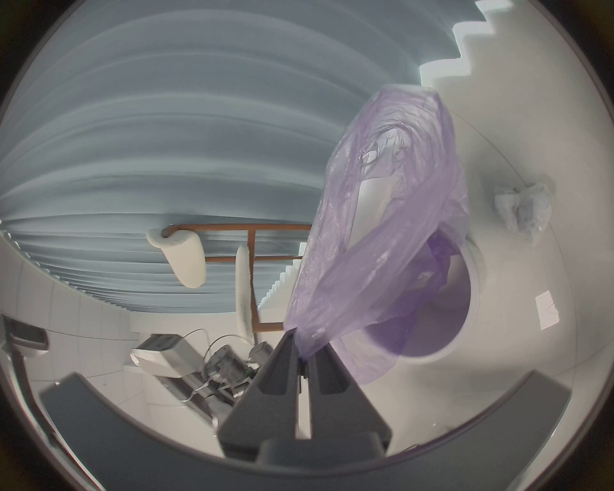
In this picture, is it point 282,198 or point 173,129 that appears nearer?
point 173,129

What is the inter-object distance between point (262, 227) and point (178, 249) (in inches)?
14.68

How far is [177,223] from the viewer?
1.667 ft

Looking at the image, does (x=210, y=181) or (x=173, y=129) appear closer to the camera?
(x=173, y=129)

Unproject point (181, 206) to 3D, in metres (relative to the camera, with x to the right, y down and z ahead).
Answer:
(-0.430, -0.136, 0.482)

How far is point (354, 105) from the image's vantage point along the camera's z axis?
0.348m

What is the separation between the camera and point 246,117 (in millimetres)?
369

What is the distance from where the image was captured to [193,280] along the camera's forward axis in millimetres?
730

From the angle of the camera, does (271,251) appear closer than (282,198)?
No

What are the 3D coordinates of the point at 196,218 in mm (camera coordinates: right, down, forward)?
(-389, -95, 524)

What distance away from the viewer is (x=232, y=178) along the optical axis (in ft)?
1.691

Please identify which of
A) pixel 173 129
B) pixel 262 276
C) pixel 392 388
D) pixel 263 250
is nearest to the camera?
pixel 173 129

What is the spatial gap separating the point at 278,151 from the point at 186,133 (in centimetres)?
27.0

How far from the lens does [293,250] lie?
101.4 cm

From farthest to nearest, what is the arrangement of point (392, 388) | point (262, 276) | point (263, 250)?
point (262, 276), point (263, 250), point (392, 388)

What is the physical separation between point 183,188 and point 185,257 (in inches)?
12.43

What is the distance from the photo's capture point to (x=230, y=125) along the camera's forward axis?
0.372 metres

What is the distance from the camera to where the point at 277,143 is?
0.439 metres

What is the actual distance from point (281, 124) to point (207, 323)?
116.26 inches

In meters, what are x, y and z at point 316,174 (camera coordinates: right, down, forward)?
(0.034, -0.237, 0.527)

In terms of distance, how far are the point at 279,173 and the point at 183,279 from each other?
70.2cm

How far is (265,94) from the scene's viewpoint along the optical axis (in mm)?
292

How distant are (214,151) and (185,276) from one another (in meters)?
0.628
